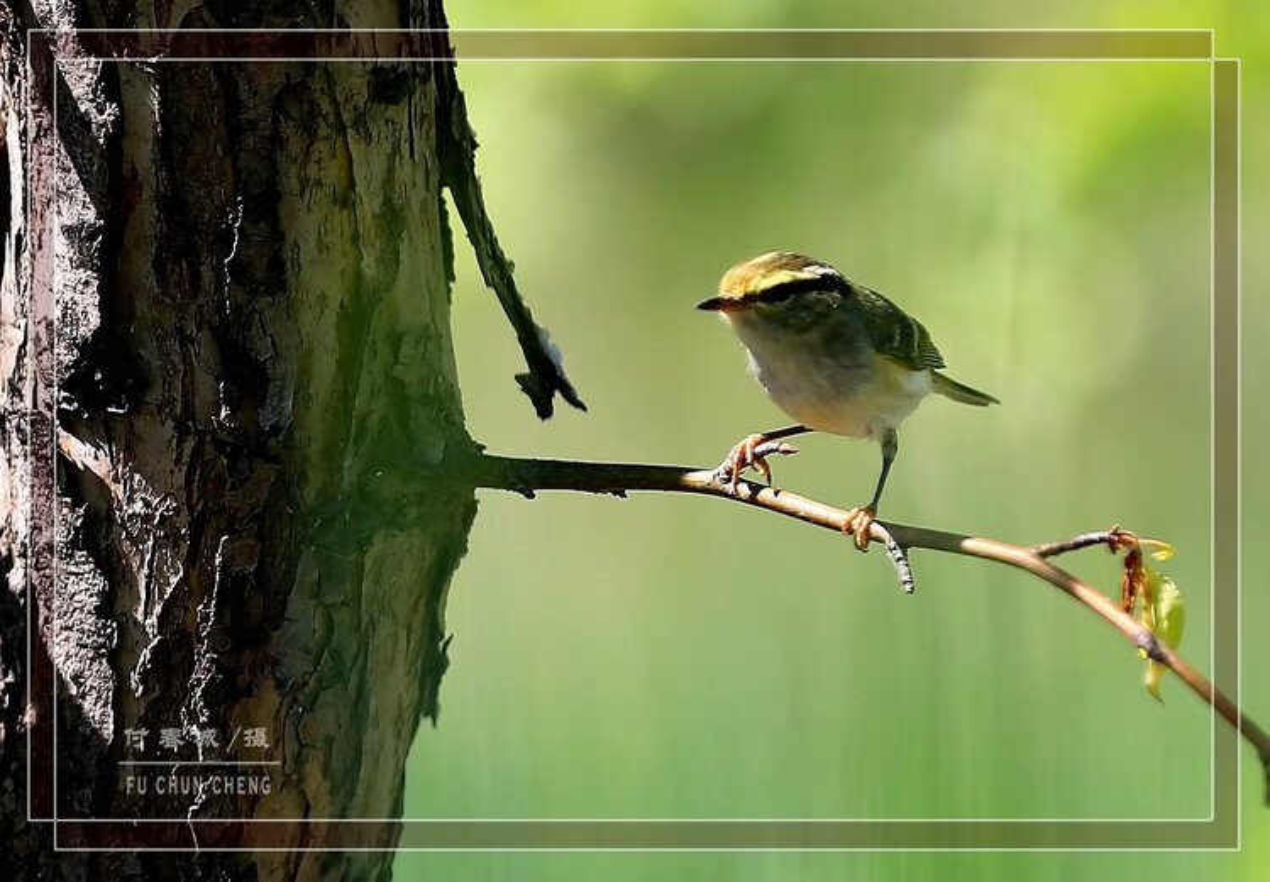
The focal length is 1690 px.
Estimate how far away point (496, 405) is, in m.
0.441
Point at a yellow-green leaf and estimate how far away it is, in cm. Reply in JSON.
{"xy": [1162, 622], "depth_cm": 39.3}
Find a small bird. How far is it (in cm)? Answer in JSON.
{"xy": [830, 363], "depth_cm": 47.3}
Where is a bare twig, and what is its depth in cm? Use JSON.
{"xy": [490, 248], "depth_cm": 44.7}
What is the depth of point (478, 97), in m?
0.447
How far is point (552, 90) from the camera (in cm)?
43.6
